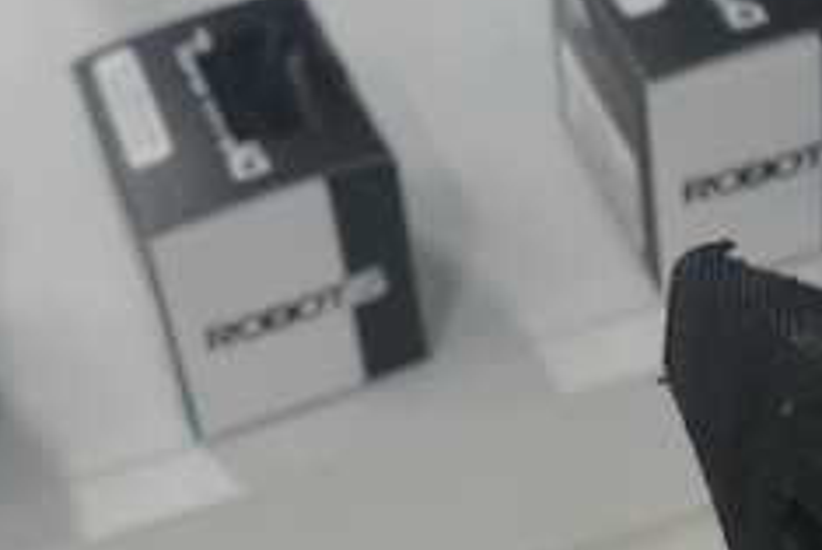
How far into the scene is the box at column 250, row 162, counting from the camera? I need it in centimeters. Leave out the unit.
40.7
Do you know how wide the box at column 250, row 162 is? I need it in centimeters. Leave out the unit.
4.7
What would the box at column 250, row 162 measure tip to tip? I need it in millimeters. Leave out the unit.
77
